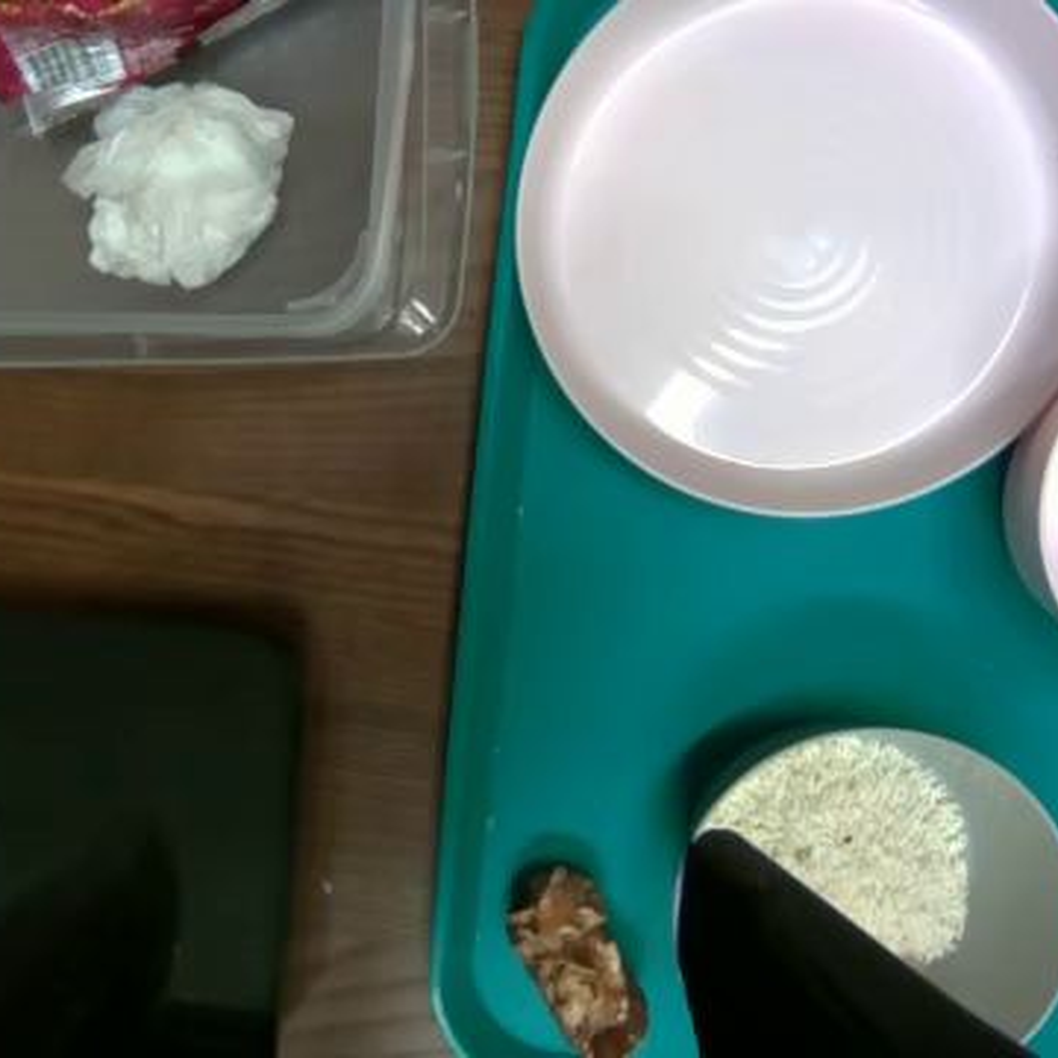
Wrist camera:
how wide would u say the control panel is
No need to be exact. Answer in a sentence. This image doesn't seem to have a control panel in it.
Check whether the camera can see a white tissue. yes
